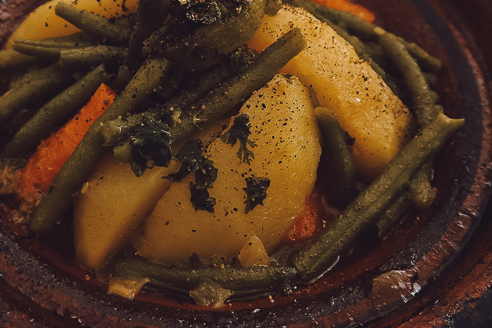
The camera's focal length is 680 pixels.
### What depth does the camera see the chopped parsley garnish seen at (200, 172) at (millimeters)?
~231 millimeters.

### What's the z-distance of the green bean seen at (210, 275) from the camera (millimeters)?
~233 millimeters.

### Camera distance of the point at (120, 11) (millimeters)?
~276 millimeters.

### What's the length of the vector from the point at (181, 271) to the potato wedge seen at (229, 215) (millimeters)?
~25 millimeters.

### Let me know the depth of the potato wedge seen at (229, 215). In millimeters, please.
~235 millimeters.

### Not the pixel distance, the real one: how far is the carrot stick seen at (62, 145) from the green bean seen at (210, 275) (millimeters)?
~74 millimeters.

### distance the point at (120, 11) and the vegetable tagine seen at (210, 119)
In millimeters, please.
~68 millimeters.

